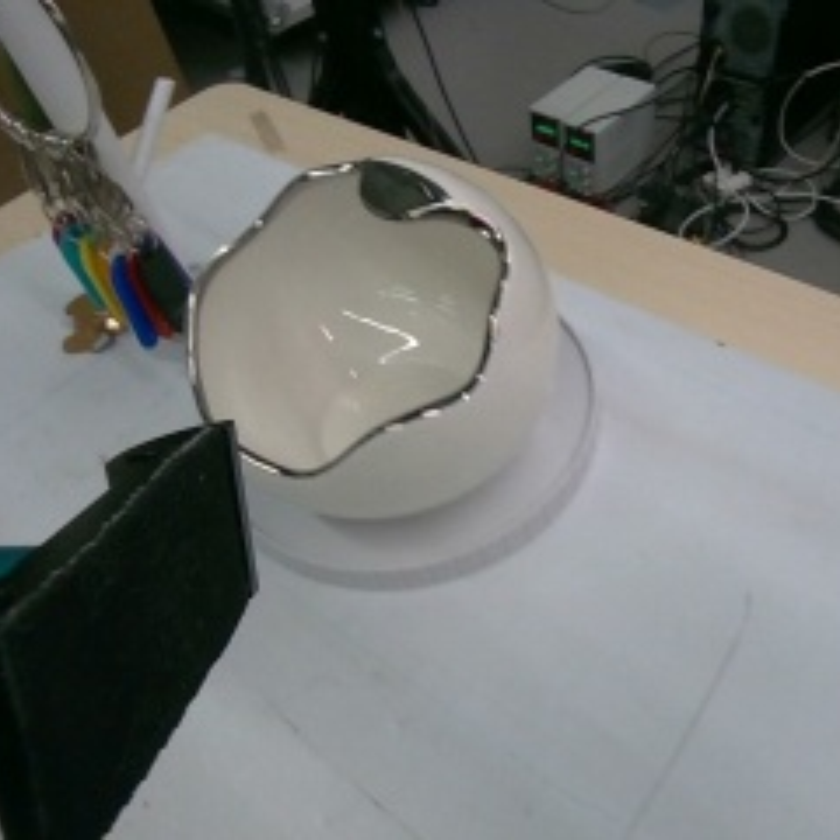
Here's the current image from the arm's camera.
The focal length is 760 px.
Q: Before the grasp: does the white bowl fit within a 8.2cm grip aperture?
A: no
